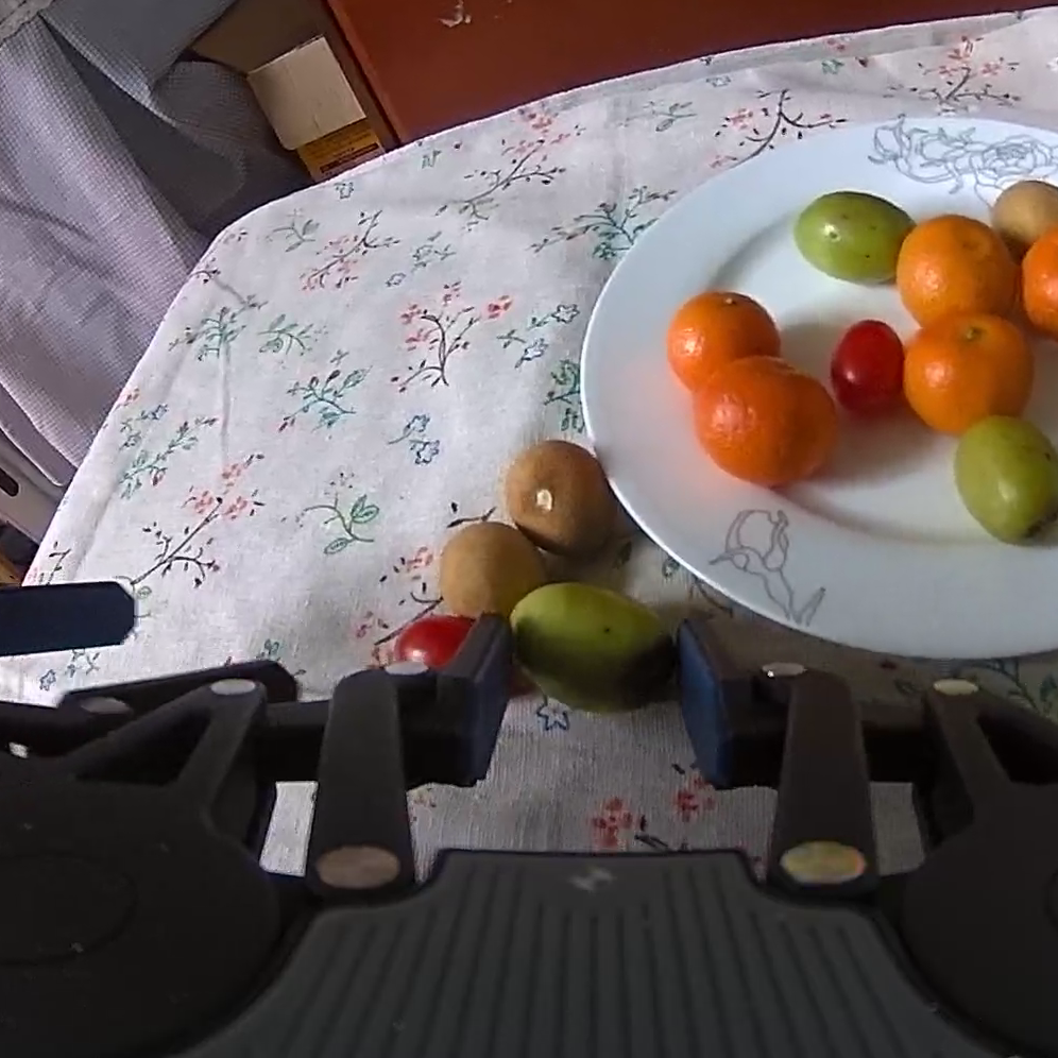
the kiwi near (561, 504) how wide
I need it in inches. 0.9 inches.
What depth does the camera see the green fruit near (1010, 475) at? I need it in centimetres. 14.5 centimetres.
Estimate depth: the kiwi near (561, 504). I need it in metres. 0.187 metres.
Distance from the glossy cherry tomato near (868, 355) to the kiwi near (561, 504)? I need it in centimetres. 8.3 centimetres.
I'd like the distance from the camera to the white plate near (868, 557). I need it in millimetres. 162 millimetres.
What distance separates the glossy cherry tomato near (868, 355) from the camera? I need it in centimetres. 18.6 centimetres.
